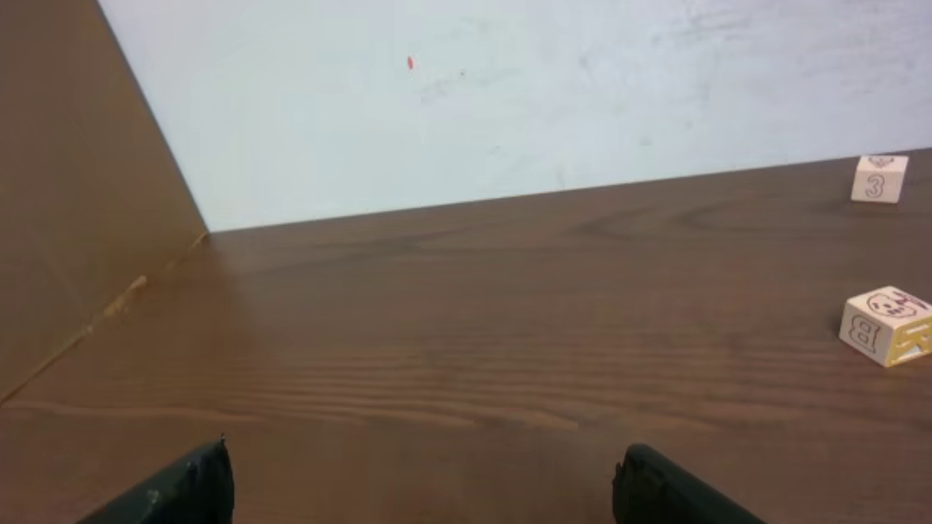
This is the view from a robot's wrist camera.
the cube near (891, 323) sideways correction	24.8 cm to the right
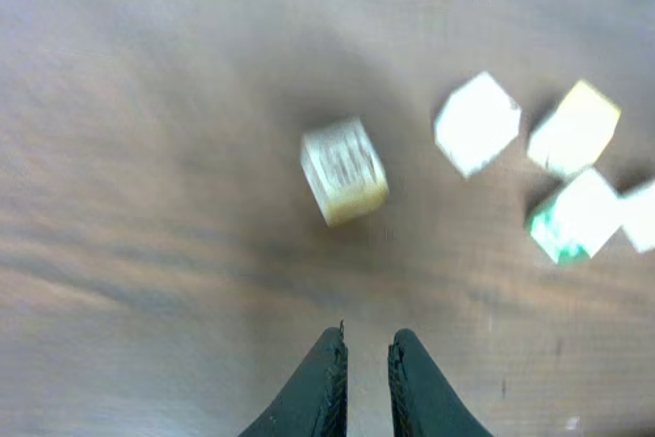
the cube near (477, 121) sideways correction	5.7 cm to the right
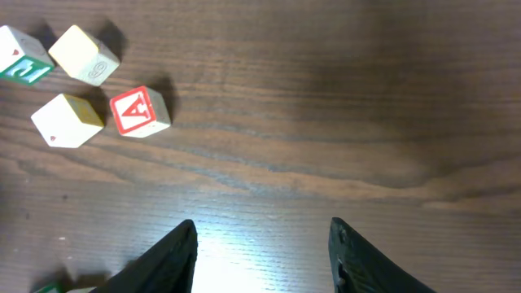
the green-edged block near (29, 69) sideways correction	19.2 cm to the left
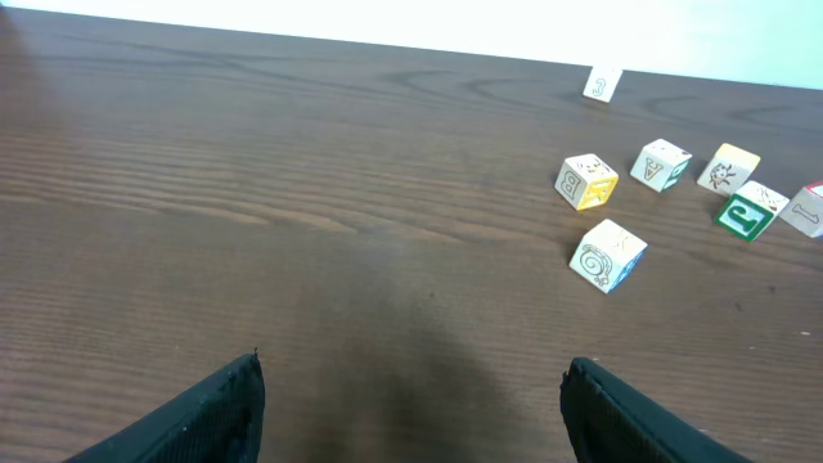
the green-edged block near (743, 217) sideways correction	24.9 cm to the right
